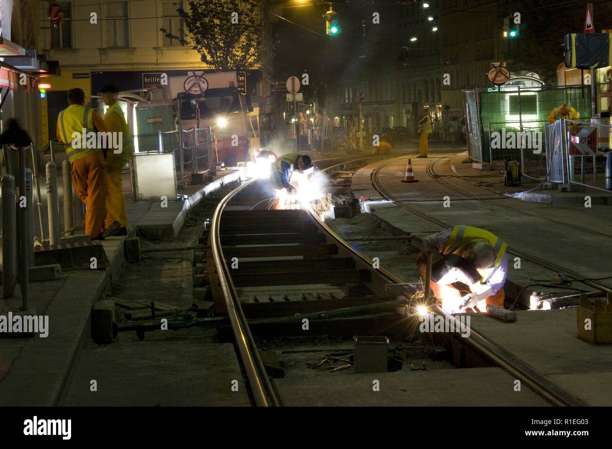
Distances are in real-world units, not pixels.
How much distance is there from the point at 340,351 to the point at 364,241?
6.18 meters

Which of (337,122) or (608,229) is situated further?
(337,122)

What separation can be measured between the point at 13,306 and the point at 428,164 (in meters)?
23.2

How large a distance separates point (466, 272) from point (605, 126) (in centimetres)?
999

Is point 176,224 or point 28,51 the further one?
point 28,51

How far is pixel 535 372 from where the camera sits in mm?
5680

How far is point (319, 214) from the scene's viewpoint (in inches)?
682

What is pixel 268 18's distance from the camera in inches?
1970

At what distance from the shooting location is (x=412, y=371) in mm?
6445

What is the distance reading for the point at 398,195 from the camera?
63.3 feet

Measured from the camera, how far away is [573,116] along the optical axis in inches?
849

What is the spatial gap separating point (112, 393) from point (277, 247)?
706 cm

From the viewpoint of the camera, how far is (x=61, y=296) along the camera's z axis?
7.53 m

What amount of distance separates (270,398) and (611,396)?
82.2 inches

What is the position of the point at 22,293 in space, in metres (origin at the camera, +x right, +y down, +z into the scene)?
(-2.26, 0.55, 6.72)

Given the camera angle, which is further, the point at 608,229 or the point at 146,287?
the point at 608,229

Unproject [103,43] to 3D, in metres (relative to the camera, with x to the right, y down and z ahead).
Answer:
(-10.54, -9.45, 43.91)

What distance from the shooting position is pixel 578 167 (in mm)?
21750

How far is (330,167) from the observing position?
29.6 m

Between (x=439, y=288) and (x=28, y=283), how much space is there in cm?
371

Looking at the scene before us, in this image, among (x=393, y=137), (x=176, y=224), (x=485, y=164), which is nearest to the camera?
(x=176, y=224)

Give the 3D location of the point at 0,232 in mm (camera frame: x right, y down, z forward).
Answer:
(-4444, 123, 12258)

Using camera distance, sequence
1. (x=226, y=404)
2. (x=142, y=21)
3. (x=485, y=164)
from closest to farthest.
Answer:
(x=226, y=404), (x=485, y=164), (x=142, y=21)
